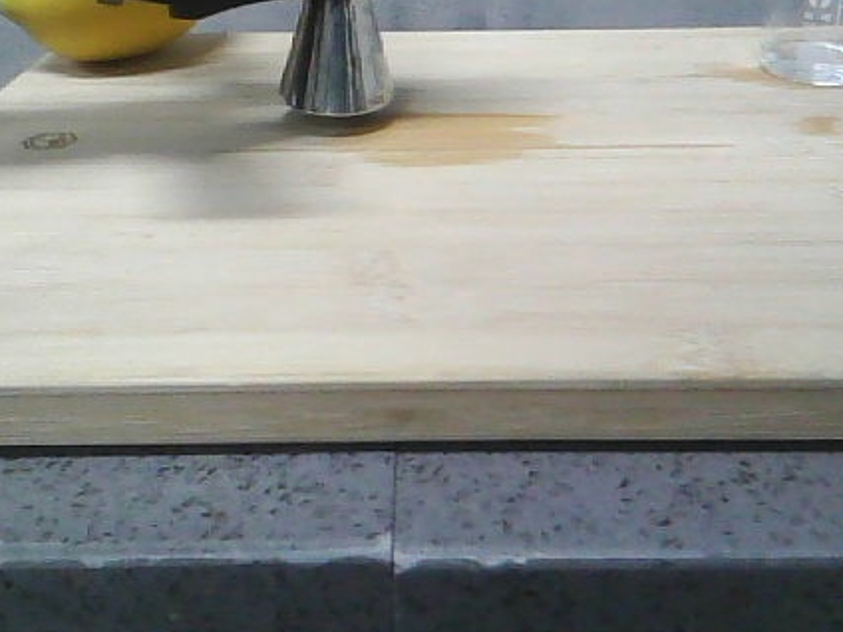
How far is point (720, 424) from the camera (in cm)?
20.4
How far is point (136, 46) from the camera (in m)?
0.390
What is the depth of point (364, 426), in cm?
20.4
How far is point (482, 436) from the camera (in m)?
0.206
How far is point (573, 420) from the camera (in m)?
0.204
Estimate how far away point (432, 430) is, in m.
0.205
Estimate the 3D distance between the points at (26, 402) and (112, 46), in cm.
21.1
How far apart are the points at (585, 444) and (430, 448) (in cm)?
3.3
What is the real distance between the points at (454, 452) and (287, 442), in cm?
3.5
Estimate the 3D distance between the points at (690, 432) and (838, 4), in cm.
21.6
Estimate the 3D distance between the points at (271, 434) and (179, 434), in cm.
1.9
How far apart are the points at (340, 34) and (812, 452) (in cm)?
19.4
